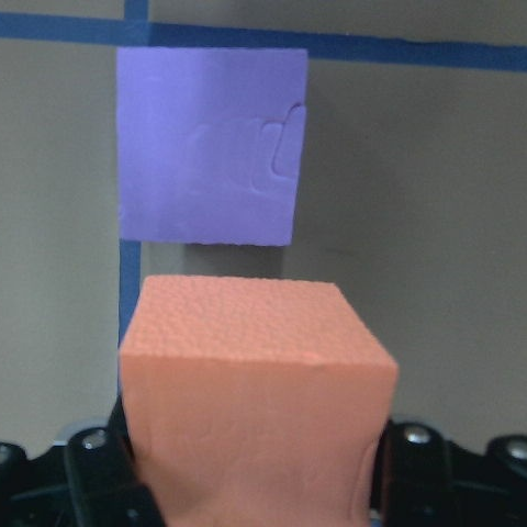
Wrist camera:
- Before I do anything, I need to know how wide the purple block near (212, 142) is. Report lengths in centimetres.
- Probably around 5.9 centimetres.
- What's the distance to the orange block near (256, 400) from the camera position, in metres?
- I'd say 0.106 metres.
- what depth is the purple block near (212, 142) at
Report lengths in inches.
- Roughly 6.4 inches from the viewpoint.
